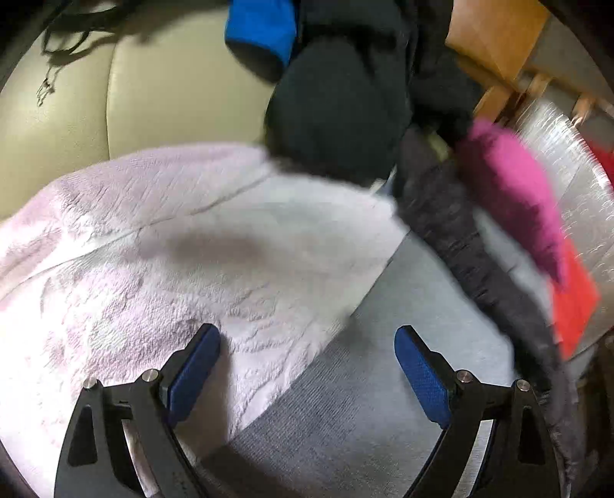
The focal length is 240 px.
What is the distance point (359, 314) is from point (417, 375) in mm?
90

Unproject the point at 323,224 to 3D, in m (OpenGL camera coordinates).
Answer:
(0.019, 0.037, -0.237)

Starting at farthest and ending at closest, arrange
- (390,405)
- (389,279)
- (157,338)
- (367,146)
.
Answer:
(367,146) → (389,279) → (390,405) → (157,338)

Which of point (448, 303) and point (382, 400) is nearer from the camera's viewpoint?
point (382, 400)

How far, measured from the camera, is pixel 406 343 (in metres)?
0.110

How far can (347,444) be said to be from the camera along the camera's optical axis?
0.354ft

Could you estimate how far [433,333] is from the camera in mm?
190

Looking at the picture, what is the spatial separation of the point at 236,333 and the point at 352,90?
27.8cm

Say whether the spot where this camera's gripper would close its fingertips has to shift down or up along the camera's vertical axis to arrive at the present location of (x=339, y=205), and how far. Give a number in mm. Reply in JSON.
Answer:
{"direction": "up", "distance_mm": 99}

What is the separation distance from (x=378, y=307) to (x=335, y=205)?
0.426 feet

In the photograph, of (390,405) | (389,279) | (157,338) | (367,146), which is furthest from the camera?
(367,146)

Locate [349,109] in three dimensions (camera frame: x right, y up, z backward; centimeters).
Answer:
(5.3, 18.1, -23.5)

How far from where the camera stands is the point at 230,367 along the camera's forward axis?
11.8 centimetres

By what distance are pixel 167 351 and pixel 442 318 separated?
0.794ft

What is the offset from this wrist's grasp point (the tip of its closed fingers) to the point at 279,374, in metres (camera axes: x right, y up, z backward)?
(-0.015, -0.032, 0.004)

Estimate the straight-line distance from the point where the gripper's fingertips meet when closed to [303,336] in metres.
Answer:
0.023

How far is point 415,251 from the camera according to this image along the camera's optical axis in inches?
10.82

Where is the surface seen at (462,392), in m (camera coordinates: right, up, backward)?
(0.058, -0.049, -0.062)

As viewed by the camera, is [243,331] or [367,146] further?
[367,146]

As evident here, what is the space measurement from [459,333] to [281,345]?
0.191 meters

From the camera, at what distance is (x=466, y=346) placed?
7.54 inches

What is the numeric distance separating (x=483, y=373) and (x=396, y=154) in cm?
29.0

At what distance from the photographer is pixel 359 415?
0.124 meters

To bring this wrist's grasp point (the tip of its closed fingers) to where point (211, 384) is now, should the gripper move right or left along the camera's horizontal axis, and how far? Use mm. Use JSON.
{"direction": "left", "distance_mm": 50}

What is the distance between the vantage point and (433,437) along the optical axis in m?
0.118

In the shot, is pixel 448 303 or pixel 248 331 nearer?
pixel 248 331

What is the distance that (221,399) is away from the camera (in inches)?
4.10
